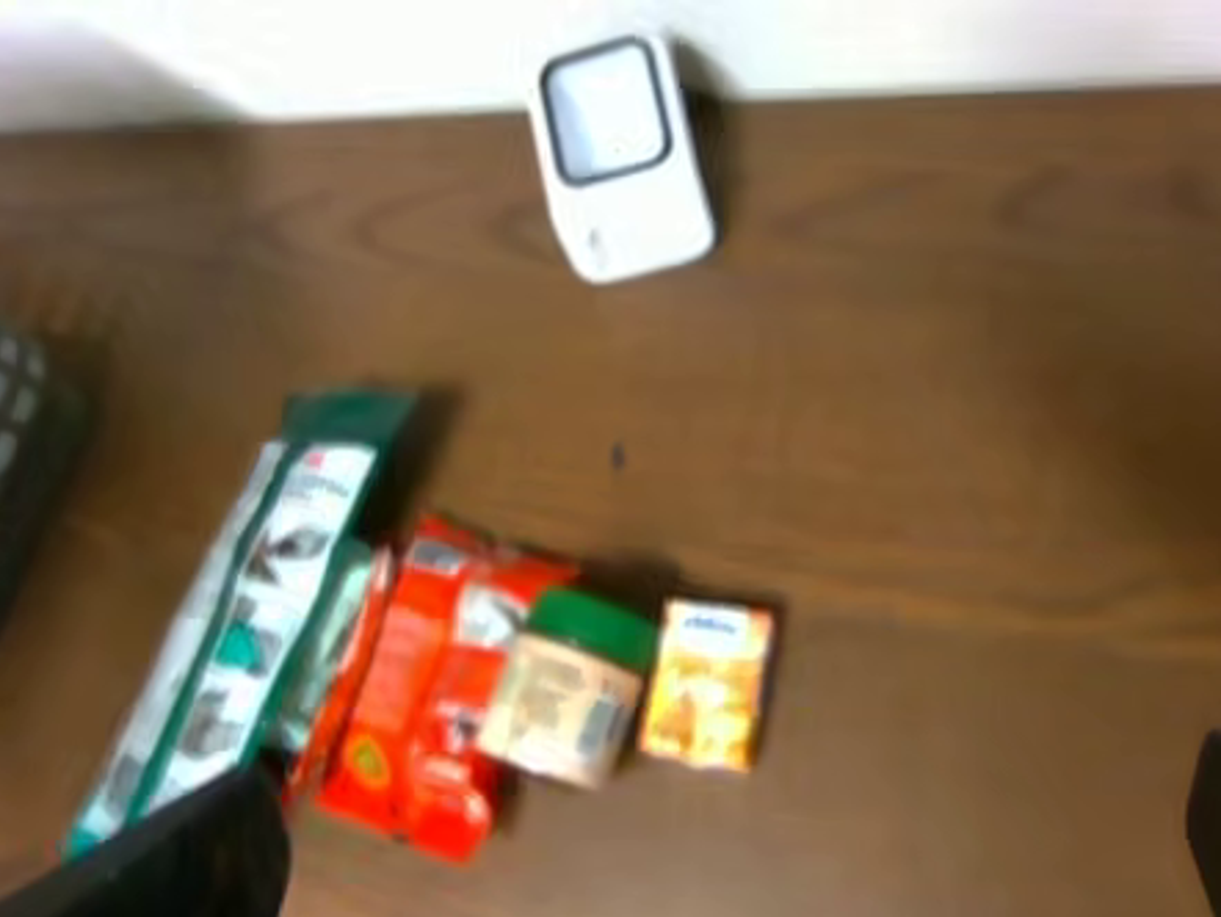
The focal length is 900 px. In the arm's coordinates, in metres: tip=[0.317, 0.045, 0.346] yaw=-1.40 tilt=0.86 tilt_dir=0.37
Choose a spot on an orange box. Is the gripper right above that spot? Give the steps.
Orange box: at (708, 686)
Going straight down, the gripper lands at: (891, 870)
Offset right in the picture ≈ -0.079 m
Offset up in the picture ≈ 0.081 m
Picture right, in the arm's axes = (cos(yaw), sin(yaw)) = (cos(-1.40), sin(-1.40)) = (0.170, -0.985)
Picture up, in the arm's axes = (-sin(yaw), cos(yaw)) = (0.985, 0.170)
Move = offset right × picture right + offset up × picture up = -0.079 × (0.170, -0.985) + 0.081 × (0.985, 0.170) = (0.066, 0.092) m
Goal = tip + move = (0.317, 0.045) + (0.066, 0.092) = (0.383, 0.137) m
Length of the move = √(0.066² + 0.092²) = 0.113 m
Lined up (within 0.02 m)? 0.113 ≥ 0.02, so no
